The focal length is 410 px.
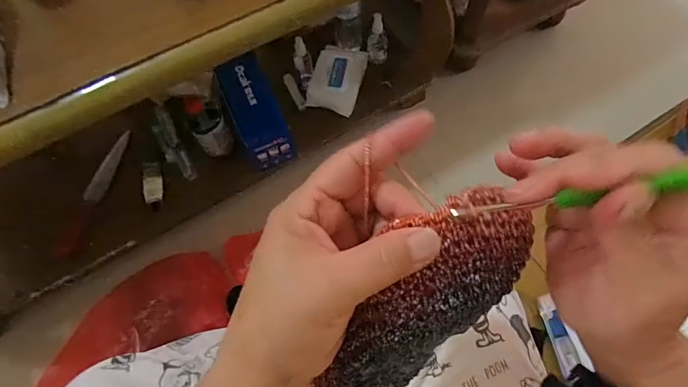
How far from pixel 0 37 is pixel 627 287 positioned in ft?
2.211

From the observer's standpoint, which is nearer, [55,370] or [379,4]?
[55,370]

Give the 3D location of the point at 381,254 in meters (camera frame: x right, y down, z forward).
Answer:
(0.016, 0.026, 0.171)

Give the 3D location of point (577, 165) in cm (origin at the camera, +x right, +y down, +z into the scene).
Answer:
(9.4, -1.1, 16.2)

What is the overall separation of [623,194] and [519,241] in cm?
6.1

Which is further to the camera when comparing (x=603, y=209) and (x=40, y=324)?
(x=40, y=324)

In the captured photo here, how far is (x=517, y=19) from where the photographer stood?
1.029 meters

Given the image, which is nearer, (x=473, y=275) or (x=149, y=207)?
(x=473, y=275)

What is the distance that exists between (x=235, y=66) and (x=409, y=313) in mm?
718

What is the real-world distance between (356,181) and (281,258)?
49 millimetres

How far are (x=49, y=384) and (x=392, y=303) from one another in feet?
1.872

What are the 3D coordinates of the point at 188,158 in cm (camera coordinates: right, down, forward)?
(-31.9, -7.1, 87.0)

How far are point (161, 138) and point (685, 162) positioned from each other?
34.58 inches

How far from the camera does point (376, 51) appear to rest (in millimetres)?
932

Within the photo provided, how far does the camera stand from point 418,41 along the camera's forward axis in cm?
94.2

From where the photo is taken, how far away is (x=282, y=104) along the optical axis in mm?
913

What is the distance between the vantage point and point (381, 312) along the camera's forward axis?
194 millimetres

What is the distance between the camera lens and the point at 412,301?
188 millimetres

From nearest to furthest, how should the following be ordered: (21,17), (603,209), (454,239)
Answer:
(603,209)
(454,239)
(21,17)

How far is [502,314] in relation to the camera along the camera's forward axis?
0.412m

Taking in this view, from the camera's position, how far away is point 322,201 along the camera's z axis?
190 mm

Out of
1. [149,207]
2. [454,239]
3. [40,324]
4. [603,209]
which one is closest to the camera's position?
[603,209]

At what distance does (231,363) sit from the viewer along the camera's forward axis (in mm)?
181
